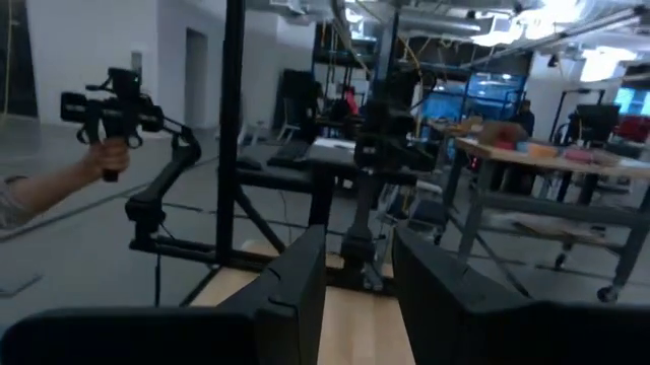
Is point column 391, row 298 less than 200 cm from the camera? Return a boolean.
True
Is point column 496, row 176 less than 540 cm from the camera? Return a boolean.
True
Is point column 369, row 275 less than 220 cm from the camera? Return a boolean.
True
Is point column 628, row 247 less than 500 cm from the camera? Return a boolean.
True
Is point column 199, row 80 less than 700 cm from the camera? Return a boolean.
True
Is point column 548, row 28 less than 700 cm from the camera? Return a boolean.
True
